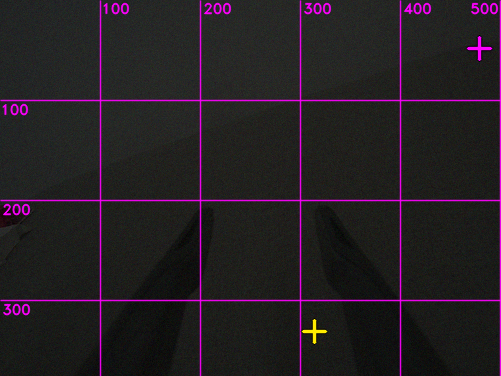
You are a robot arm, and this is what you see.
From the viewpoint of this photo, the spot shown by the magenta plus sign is 15 in away.
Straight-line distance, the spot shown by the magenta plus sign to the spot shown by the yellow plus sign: 19 in.
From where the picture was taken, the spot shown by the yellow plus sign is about 6 in away.
